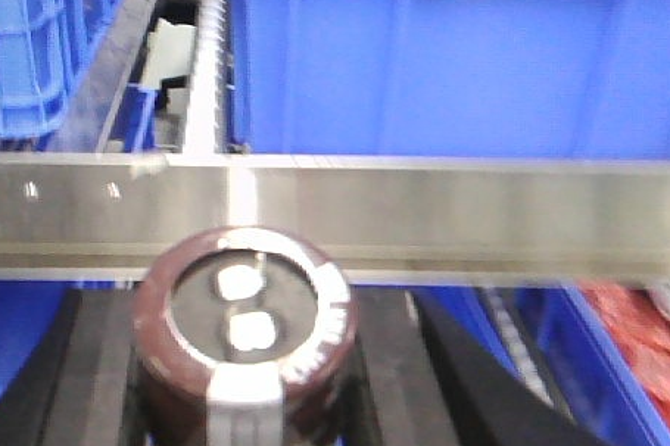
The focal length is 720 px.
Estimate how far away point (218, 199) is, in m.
0.504
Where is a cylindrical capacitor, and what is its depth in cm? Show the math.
Position in the image: (245, 311)
Edge pixels: (142, 373), (342, 373)
Apparent span = 342 - 142 = 200 px
Physical span ~ 2.5 cm
Distance from the camera = focal length * physical span / apparent span = 720 * 2.5 / 200 = 9.0 cm
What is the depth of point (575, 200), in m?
0.509
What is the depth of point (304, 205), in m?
0.508
